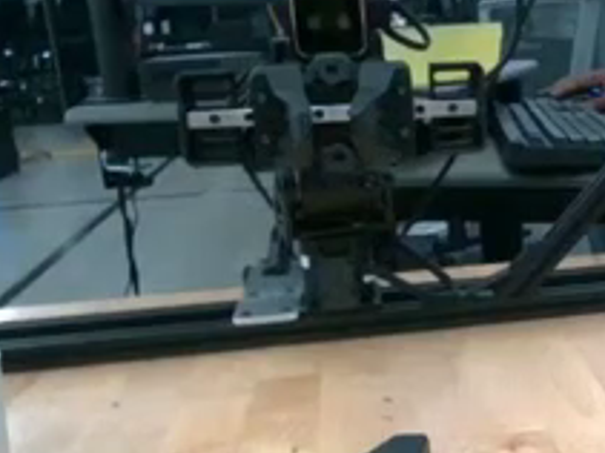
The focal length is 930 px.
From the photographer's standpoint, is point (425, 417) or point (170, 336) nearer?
point (425, 417)

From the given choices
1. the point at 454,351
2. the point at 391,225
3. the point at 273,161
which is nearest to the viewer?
the point at 273,161

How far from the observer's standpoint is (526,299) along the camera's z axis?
0.741m

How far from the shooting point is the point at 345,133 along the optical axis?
0.572 metres

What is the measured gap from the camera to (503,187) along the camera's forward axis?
3.270 feet

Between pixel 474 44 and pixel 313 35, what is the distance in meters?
0.812

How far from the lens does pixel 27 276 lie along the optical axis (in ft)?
13.080

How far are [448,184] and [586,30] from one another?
879 millimetres

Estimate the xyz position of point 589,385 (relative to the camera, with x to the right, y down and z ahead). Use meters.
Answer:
(0.189, 0.106, 0.594)

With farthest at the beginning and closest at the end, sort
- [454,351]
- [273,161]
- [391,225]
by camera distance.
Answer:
[391,225] → [454,351] → [273,161]

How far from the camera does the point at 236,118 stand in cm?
58.7

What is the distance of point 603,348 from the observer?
0.653m

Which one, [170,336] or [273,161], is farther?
[170,336]

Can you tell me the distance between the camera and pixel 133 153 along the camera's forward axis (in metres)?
1.292

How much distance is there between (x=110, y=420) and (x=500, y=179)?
0.511 meters

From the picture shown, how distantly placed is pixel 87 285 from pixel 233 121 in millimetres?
3183

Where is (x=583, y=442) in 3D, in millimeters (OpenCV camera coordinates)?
(162, 127, 518)

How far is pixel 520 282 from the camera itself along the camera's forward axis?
2.433 feet

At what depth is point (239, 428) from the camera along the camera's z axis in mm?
609

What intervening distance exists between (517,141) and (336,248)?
1.032 feet

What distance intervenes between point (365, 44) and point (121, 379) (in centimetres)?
31.0

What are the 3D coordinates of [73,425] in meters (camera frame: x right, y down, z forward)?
(-0.144, 0.131, 0.652)
